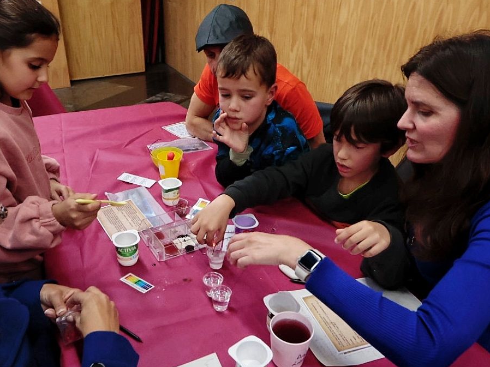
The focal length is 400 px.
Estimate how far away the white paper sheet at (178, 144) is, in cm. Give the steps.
Edges: (147, 147), (208, 144)
Real span ≈ 31.7 cm
Span in pixels = √((208 − 147)² + (147 − 144)²) = 61 px
Distance = focal length × real span ÷ span in pixels = 400 × 31.7 ÷ 61 = 207.9 cm
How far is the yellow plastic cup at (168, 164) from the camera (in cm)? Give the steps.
Edges: (166, 146), (166, 178)
Real span ≈ 14.1 cm
Span in pixels = 178 − 146 = 32 px
Distance = focal length × real span ÷ span in pixels = 400 × 14.1 ÷ 32 = 176.2 cm
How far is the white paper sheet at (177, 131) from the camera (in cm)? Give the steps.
Edges: (162, 129), (185, 123)
Real span ≈ 13.4 cm
Span in pixels = √((185 − 162)² + (129 − 123)²) = 24 px
Distance = focal length × real span ÷ span in pixels = 400 × 13.4 ÷ 24 = 223.3 cm
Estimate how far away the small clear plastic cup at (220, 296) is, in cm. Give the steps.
Edges: (220, 284), (220, 312)
Real span ≈ 7.6 cm
Span in pixels = 312 − 284 = 28 px
Distance = focal length × real span ÷ span in pixels = 400 × 7.6 ÷ 28 = 108.6 cm
